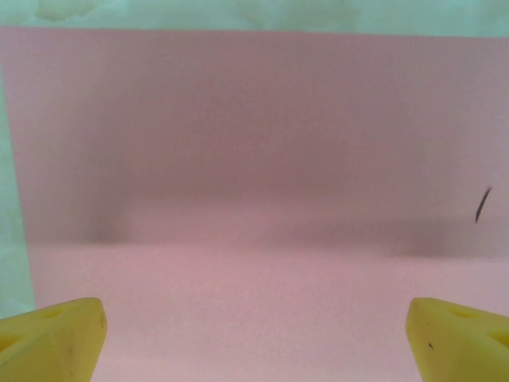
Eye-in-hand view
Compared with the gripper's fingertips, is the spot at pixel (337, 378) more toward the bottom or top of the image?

Bottom

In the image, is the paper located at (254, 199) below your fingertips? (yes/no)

No

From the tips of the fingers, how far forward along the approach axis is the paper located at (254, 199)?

1.1in

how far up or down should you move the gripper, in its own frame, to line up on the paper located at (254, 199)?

0.9in up

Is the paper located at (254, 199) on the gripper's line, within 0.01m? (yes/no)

No

